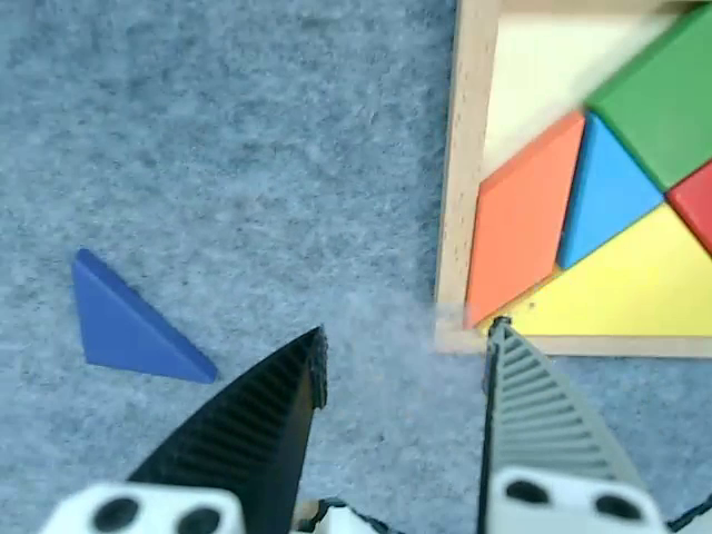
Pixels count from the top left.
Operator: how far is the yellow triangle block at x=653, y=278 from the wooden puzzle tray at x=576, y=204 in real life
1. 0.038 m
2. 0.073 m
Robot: 1.
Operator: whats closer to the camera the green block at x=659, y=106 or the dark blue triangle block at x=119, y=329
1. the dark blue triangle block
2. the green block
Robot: 2.
